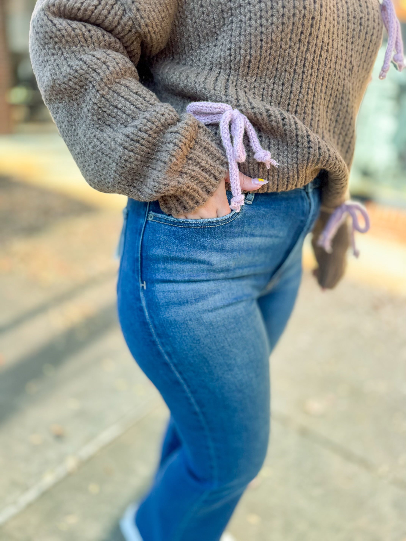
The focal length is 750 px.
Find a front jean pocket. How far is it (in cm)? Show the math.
Position in the image: (193, 222)
Endpoints: (148, 219), (241, 214)
Size in pixels = √((241 - 148)² + (219 - 214)²) = 93 px
Physical size ≈ 14.2 cm
Distance = focal length · physical size / size in pixels = 750 · 14.2 / 93 = 114.5 cm
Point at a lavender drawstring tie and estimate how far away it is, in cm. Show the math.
Position in the image: (237, 134)
Endpoints: (212, 102), (243, 203)
Size in pixels = √((243 - 212)² + (203 - 102)²) = 106 px
Physical size ≈ 15.9 cm
Distance = focal length · physical size / size in pixels = 750 · 15.9 / 106 = 112.5 cm
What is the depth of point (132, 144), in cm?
108.9
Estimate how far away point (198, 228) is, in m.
1.15
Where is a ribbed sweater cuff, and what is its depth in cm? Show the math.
Position in the image: (196, 176)
Endpoints: (175, 215), (214, 141)
Size in pixels = √((214 - 175)² + (215 - 141)²) = 84 px
Physical size ≈ 12.4 cm
Distance = focal length · physical size / size in pixels = 750 · 12.4 / 84 = 110.7 cm
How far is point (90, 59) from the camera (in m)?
1.08
